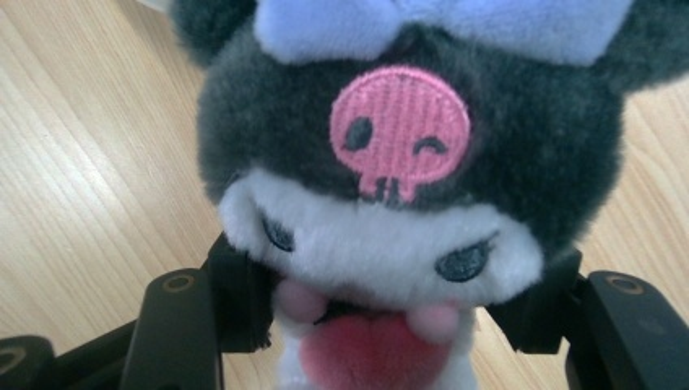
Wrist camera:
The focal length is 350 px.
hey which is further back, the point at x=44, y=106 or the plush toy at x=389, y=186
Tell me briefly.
The point at x=44, y=106 is farther.
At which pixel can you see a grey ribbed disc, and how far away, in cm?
I can't see the grey ribbed disc here.
